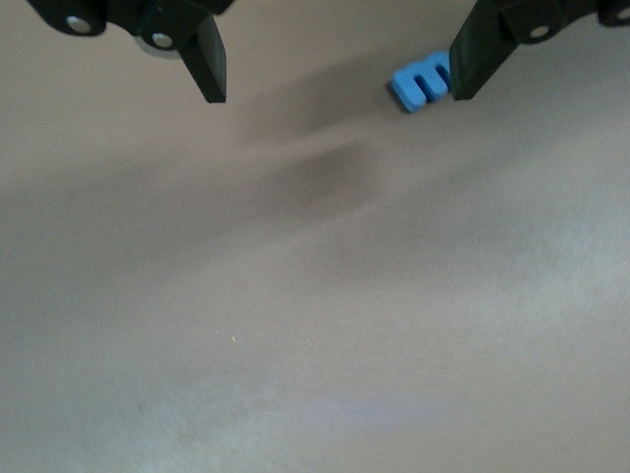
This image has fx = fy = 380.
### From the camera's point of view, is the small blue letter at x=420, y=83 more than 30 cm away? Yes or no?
No

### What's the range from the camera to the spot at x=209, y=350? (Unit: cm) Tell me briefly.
Depth: 18.1 cm.

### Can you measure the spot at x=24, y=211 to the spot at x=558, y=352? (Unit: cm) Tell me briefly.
Best guess: 28.0 cm.

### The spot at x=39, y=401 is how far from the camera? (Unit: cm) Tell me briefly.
Somewhere near 17.7 cm.

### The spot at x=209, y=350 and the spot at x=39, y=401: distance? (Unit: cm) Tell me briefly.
Straight line: 8.2 cm.

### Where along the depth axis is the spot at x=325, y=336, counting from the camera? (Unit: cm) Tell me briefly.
About 18.1 cm from the camera.

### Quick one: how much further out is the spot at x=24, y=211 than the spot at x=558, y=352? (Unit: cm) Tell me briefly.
Looks like 2.8 cm.

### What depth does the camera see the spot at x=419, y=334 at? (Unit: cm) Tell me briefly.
The spot at x=419, y=334 sits about 18.0 cm away.

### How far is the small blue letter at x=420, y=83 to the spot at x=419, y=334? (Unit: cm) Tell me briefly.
roughly 13.5 cm

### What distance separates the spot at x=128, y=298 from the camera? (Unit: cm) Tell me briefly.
Maybe 18.9 cm.

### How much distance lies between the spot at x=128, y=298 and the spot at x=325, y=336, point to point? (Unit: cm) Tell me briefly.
That's roughly 10.0 cm.

